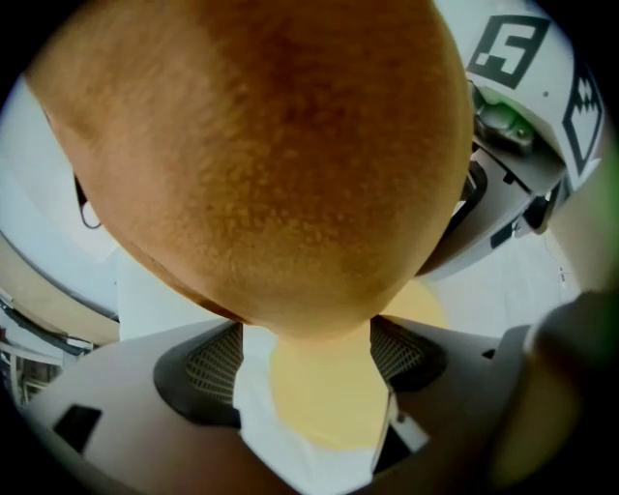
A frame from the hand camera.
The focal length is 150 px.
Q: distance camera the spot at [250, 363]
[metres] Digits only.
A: 0.231
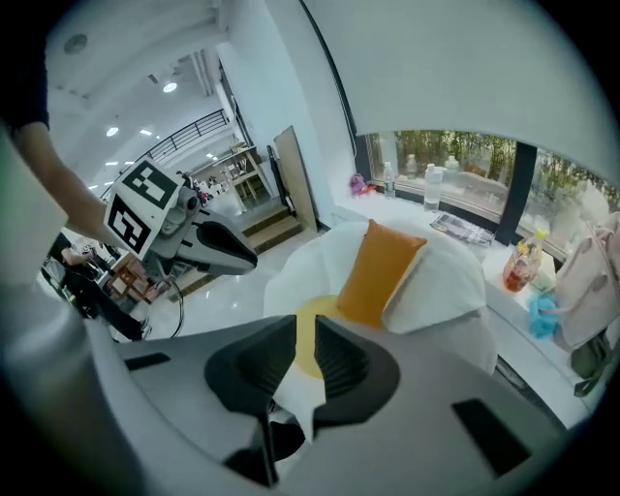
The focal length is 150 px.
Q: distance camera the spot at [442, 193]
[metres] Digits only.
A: 0.597
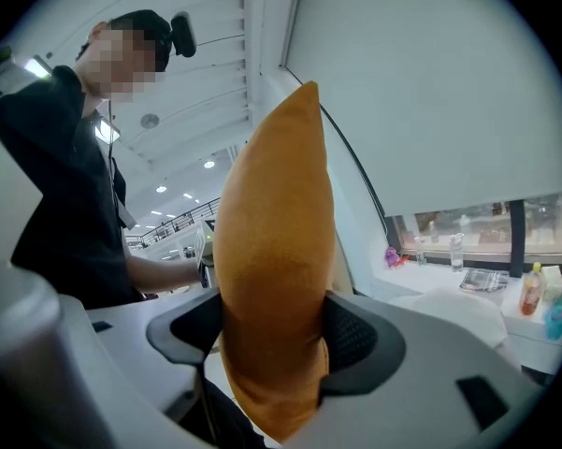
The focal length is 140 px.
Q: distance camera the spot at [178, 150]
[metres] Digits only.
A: 1.878
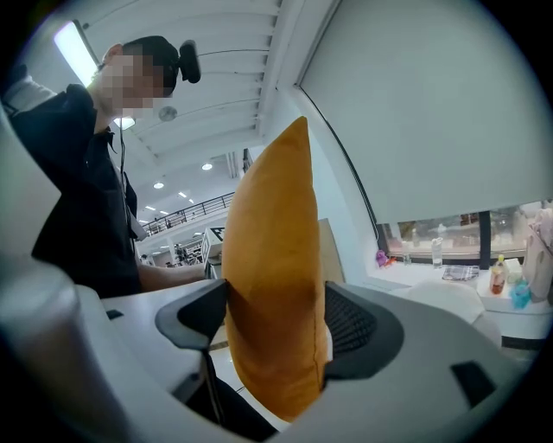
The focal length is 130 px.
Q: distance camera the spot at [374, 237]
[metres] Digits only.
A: 1.095
